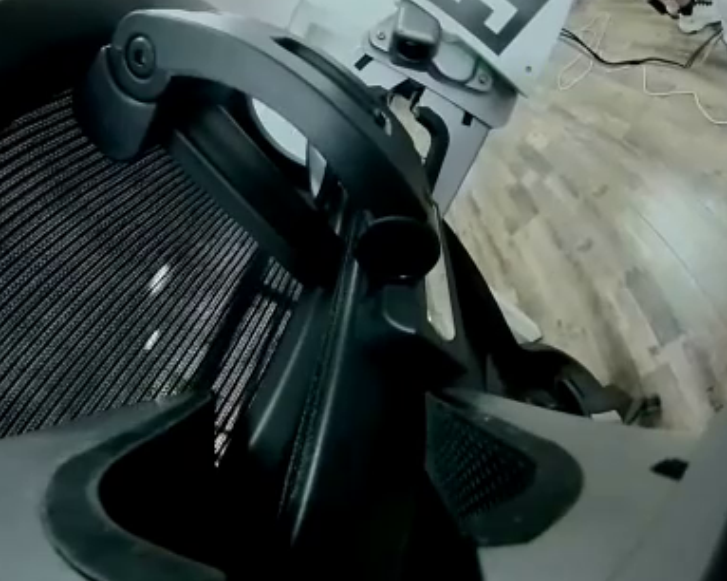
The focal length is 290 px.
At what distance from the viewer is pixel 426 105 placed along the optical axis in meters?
0.16

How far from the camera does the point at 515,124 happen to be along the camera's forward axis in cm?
224.2

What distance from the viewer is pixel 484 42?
123 mm

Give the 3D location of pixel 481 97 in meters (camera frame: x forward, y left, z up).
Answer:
(0.155, -0.079, 0.120)

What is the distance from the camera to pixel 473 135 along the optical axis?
0.565ft

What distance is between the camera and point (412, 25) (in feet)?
0.37

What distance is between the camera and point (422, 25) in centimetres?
11.4

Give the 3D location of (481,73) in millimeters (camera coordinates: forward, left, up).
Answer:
(142, -76, 129)

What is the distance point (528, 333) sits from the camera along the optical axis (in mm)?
1352

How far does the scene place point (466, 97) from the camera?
155mm

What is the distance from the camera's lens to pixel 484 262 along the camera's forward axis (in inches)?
75.23
